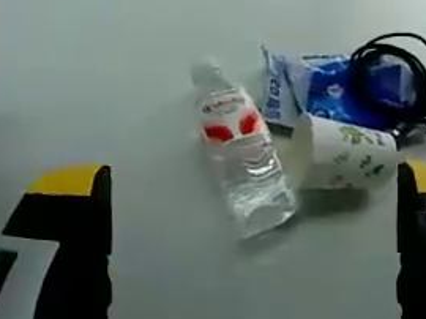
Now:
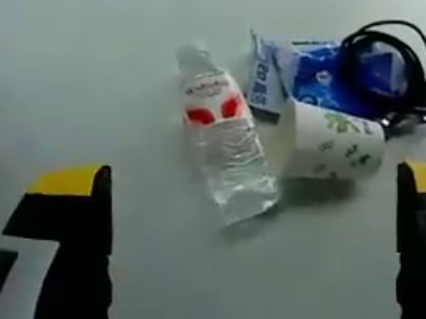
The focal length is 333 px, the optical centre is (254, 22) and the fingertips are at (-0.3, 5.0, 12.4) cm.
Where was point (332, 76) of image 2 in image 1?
[342, 89]
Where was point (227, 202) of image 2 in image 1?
[248, 216]
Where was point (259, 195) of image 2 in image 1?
[278, 207]
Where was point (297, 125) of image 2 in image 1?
[314, 140]
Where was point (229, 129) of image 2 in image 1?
[247, 145]
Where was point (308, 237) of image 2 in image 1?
[324, 247]
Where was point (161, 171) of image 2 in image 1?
[179, 186]
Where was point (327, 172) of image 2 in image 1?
[343, 183]
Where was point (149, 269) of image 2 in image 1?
[161, 278]
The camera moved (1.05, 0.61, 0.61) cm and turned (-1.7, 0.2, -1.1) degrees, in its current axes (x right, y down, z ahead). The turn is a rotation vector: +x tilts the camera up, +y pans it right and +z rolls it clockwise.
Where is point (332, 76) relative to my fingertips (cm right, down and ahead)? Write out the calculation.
Match in image 1: (342, 89)
Lens distortion: small
Without the rotation = (342, 89) rotated by (1.7, -0.2, 1.1) degrees = (339, 80)
Parallax in x = 339 − 332 = 7 px, too small to triangulate
Estimated depth ≈ 34.6 cm
Right of the camera ≈ 8.2 cm
Down from the camera ≈ 5.8 cm
From the fingertips = (right, down, depth) − fingertips = (8.2, 5.8, 34.6) − (-0.3, 5.0, 12.4) = (8.5, 0.8, 22.2) cm
If I closed now, would that point be between the fingertips? no
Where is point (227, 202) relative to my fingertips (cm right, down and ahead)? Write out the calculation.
Match in image 1: (248, 216)
Lens distortion: too large to triangulate
Estimated depth ≈ 22.9 cm
Right of the camera ≈ -2.1 cm
Down from the camera ≈ 13.9 cm
From the fingertips = (right, down, depth) − fingertips = (-2.1, 13.9, 22.9) − (-0.3, 5.0, 12.4) = (-1.8, 8.9, 10.5) cm
If I closed now, would that point be between the fingertips? no
